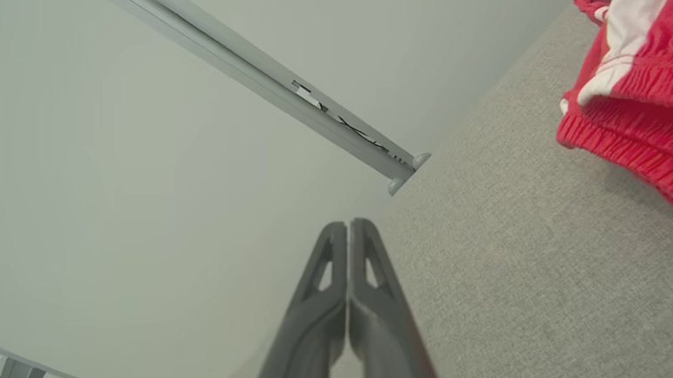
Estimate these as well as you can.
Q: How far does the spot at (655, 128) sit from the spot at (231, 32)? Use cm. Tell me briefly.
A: The straight-line distance between the spot at (231, 32) and the spot at (655, 128) is 65.4 centimetres.
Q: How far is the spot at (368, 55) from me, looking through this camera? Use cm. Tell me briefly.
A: From the viewpoint of this photo, the spot at (368, 55) is 71.0 centimetres away.
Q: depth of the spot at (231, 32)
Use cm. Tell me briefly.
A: Relative to the camera, the spot at (231, 32) sits at a depth of 70.2 centimetres.
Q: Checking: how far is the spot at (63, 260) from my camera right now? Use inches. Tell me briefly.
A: The distance between the lens and the spot at (63, 260) is 37.9 inches.
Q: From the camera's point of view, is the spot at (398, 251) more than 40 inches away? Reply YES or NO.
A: NO
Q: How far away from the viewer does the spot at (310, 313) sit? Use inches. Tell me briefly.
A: The z-distance from the camera to the spot at (310, 313) is 3.0 inches.
